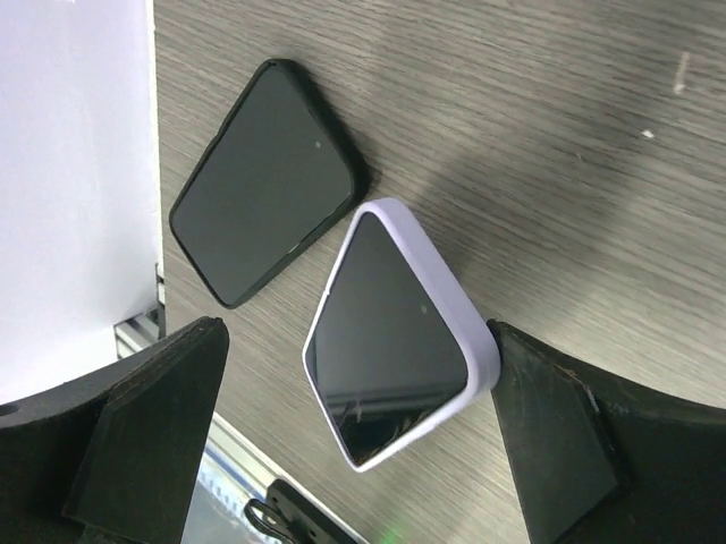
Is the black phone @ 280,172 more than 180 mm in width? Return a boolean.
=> false
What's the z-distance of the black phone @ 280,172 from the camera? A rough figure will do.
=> 213 mm
